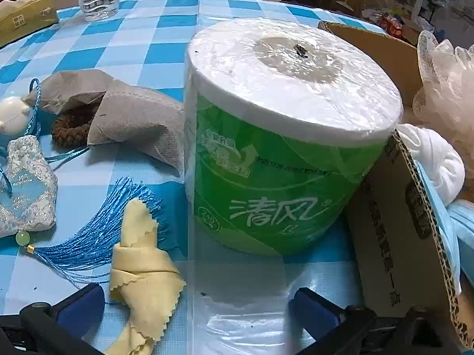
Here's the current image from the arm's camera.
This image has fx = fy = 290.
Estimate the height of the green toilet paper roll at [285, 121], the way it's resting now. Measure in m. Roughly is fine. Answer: 0.10 meters.
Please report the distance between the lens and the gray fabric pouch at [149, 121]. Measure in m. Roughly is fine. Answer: 0.18 meters.
